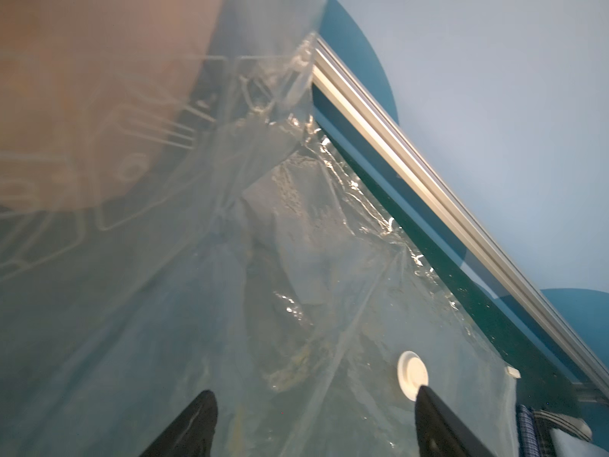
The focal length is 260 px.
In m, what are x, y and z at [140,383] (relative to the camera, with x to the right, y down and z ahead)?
(-0.110, 0.097, 0.176)

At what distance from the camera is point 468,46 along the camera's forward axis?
0.901 ft

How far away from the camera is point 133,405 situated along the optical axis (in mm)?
170

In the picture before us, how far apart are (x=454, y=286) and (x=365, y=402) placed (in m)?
0.274

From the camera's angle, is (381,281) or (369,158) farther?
(369,158)

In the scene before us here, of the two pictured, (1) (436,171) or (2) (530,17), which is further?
(1) (436,171)

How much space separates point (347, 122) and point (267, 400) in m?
0.329

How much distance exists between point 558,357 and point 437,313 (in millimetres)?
416

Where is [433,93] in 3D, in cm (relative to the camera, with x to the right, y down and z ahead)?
(16.6, -16.0, 32.0)

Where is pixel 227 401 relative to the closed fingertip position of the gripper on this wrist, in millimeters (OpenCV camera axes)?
(-64, 73, 103)

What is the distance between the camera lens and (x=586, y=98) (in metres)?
0.265

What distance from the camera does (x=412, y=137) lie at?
0.365 m

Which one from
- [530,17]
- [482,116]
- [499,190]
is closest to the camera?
[530,17]

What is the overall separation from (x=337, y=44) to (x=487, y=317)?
499 mm

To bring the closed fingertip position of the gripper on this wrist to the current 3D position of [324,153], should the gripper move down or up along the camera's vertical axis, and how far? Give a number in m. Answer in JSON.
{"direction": "up", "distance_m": 0.145}

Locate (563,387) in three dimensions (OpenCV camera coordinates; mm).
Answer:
(574, 330, 530)

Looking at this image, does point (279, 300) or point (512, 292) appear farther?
point (512, 292)

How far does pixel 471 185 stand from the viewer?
1.267 feet

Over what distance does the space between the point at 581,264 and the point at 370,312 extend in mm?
382

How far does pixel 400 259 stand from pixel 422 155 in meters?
0.139

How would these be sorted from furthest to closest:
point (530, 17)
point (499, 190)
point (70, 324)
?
point (499, 190)
point (530, 17)
point (70, 324)

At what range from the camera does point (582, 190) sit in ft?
1.069

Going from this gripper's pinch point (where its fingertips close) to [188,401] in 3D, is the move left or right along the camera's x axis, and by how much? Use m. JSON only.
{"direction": "left", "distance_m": 0.087}

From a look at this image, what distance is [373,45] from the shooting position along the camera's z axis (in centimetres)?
30.9

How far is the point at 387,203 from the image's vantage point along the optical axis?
1.325 feet

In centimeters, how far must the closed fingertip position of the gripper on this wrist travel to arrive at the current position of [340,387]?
18.4

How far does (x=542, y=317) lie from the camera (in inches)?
17.50
